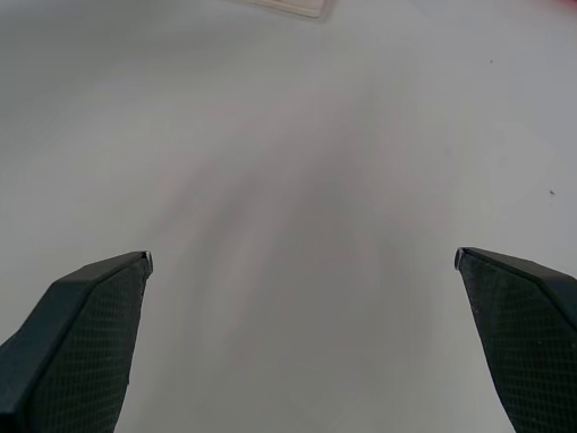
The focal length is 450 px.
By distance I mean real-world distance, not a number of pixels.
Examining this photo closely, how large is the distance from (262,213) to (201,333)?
64mm

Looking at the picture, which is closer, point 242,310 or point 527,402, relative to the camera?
point 527,402

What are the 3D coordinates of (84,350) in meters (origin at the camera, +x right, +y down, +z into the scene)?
(-0.031, 0.021, 0.067)

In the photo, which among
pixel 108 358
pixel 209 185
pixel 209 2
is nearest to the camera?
pixel 108 358

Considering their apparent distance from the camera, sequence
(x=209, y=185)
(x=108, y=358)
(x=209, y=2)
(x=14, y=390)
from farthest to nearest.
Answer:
(x=209, y=2), (x=209, y=185), (x=108, y=358), (x=14, y=390)

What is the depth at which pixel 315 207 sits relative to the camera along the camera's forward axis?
0.205m

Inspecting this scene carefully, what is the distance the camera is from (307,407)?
5.67 inches

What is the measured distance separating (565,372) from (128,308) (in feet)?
0.253

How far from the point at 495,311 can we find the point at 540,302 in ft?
0.053

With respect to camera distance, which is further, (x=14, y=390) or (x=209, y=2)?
(x=209, y=2)

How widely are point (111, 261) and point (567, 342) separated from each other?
8.3 cm

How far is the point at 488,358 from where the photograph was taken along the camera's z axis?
90mm

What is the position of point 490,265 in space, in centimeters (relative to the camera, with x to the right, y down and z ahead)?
(4.0, 1.0, 8.9)

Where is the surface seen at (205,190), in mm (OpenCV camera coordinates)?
(-37, -11, 202)

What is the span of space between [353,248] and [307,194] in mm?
35

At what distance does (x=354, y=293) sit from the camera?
0.176 m

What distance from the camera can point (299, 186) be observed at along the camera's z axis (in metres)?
0.212

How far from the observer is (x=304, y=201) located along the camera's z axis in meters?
0.207

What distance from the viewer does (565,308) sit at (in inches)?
2.65

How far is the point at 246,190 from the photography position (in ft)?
0.676

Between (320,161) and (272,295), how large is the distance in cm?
8.1

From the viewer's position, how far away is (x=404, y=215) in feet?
0.682

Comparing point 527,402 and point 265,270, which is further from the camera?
point 265,270
